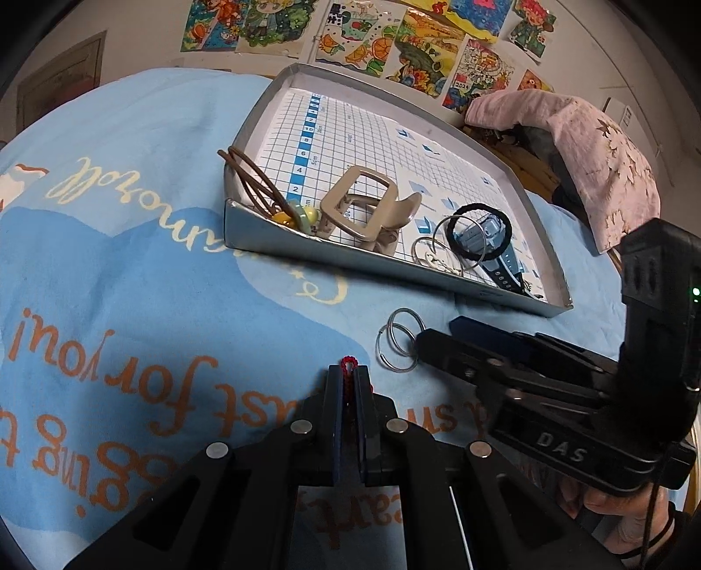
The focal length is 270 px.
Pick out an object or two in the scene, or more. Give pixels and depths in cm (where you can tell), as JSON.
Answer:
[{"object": "red cord bracelet", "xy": [349, 362]}, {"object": "grey tray", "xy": [350, 259], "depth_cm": 14.8}, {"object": "pink garment", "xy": [591, 166]}, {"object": "blue printed cloth", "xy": [131, 285], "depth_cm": 9.3}]

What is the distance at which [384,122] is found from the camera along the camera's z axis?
0.867ft

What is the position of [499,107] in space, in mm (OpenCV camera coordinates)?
(546, -708, 651)

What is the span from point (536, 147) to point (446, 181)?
26.71 inches

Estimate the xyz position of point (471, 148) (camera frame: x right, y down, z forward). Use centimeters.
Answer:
(18.0, -22.8, 31.2)

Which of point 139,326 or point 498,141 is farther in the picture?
point 498,141

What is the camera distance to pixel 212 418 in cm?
8.0

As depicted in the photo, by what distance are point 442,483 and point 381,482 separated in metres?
0.02

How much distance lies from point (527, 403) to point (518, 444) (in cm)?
1.6

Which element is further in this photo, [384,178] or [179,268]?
[384,178]

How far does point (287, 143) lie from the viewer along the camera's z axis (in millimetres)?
184

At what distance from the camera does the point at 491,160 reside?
1.066 feet

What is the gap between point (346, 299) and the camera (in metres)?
0.15

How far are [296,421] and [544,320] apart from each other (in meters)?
0.27

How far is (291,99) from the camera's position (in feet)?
0.71

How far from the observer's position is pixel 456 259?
0.21 metres

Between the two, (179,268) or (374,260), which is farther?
(374,260)

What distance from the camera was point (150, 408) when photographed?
0.07 m
